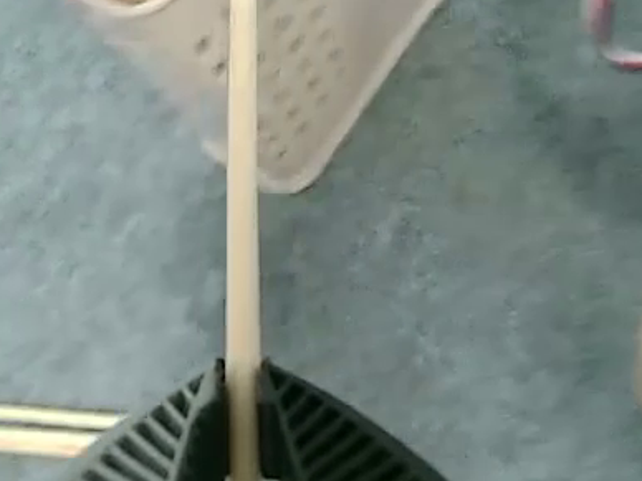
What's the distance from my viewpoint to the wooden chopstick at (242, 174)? Maybe 15.0 cm.
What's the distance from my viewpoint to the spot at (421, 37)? Maybe 38.6 cm.
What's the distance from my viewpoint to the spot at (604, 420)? Maybe 30.2 cm.
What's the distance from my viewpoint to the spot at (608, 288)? Maybe 31.9 cm.
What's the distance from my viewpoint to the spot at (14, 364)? Maybe 38.8 cm.
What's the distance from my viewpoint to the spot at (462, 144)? Maybe 36.0 cm.
